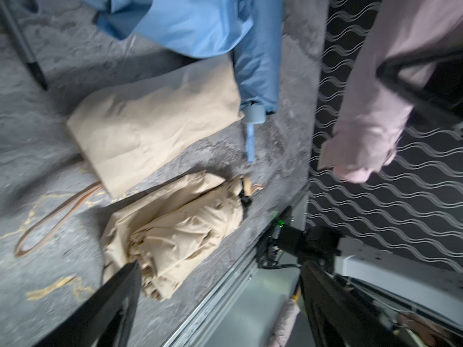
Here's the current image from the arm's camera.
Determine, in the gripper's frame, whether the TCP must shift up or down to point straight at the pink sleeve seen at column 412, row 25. up
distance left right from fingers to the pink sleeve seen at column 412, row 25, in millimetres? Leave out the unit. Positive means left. -148
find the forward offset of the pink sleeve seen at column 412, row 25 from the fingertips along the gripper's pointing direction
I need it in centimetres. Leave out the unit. 11.7
